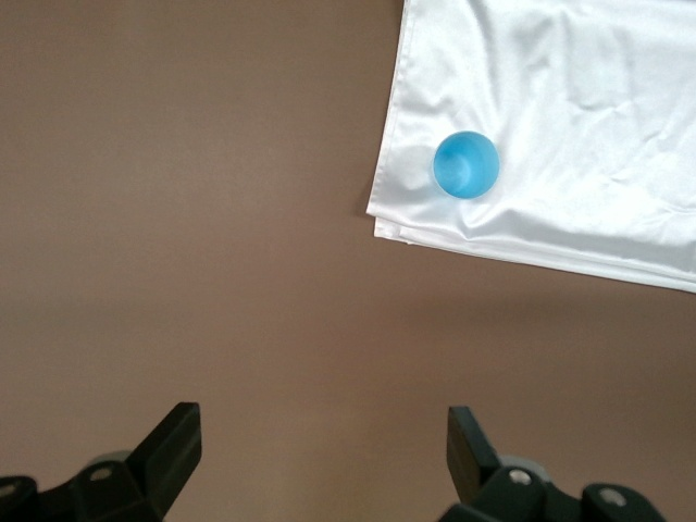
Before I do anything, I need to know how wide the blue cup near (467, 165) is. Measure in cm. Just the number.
7.3

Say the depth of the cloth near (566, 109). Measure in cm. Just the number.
53.3

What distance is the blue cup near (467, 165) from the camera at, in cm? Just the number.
48.0

